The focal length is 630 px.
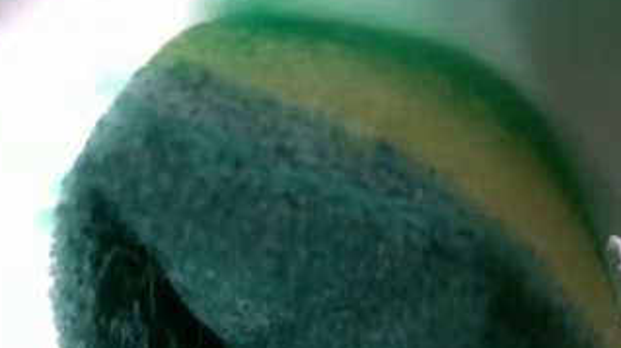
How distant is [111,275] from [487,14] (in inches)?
2.38

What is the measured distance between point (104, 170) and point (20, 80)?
2.5 centimetres

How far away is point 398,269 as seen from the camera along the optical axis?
0.075 meters

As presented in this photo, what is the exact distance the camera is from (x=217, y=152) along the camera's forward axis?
0.245 ft

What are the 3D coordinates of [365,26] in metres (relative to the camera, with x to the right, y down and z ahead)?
(0.007, -0.020, 0.088)

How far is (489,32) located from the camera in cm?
8.8

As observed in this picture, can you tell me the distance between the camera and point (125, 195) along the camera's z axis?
76mm

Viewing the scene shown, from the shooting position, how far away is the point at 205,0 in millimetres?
87

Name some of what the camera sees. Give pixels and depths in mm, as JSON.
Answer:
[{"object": "sponge", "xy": [349, 278], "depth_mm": 76}]

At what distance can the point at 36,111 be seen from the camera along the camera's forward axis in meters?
0.091

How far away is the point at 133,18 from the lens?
87mm

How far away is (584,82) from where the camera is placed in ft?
0.300

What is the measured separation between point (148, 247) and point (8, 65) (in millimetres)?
37

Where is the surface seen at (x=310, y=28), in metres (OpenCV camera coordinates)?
(0.000, -0.020, 0.089)
